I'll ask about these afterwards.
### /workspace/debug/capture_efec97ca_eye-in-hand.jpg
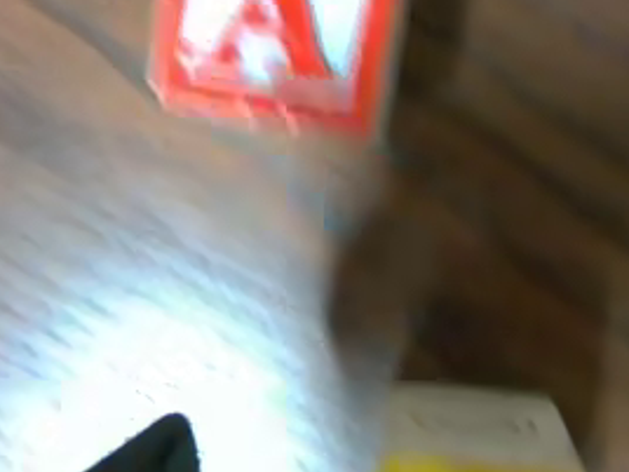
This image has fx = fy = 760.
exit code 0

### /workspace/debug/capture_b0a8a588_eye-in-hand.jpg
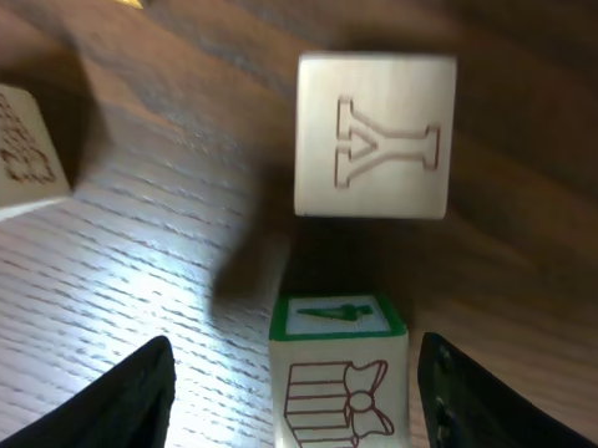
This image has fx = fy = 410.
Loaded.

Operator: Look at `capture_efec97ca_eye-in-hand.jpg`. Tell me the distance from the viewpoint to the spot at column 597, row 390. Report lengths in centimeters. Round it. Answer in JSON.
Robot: {"estimate_cm": 13}
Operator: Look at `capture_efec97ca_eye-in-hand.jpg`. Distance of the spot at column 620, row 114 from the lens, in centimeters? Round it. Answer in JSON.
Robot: {"estimate_cm": 12}
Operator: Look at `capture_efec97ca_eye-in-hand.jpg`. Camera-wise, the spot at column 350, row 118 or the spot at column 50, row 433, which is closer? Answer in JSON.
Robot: {"estimate": "spot at column 350, row 118"}
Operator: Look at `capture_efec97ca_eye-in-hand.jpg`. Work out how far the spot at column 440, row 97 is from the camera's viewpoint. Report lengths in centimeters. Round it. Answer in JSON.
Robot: {"estimate_cm": 13}
